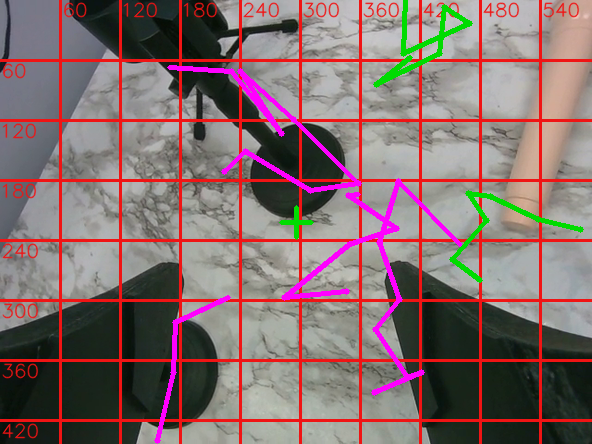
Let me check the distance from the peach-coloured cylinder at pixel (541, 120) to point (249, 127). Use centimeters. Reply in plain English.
Around 24.3 cm.
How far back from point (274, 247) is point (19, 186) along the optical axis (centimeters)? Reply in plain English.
Point (19, 186) is 24.2 cm farther back.
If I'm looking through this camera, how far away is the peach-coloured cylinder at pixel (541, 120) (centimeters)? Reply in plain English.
I'd say 29.3 cm.
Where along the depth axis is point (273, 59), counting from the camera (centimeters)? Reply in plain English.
Roughly 48.3 cm.
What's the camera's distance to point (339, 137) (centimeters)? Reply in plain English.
About 40.3 cm.
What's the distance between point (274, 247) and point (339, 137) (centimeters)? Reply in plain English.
That's roughly 14.1 cm.
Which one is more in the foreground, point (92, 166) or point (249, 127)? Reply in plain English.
Closer: point (249, 127)
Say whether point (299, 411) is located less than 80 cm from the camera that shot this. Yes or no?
yes
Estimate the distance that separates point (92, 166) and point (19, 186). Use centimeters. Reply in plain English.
Roughly 18.0 cm.
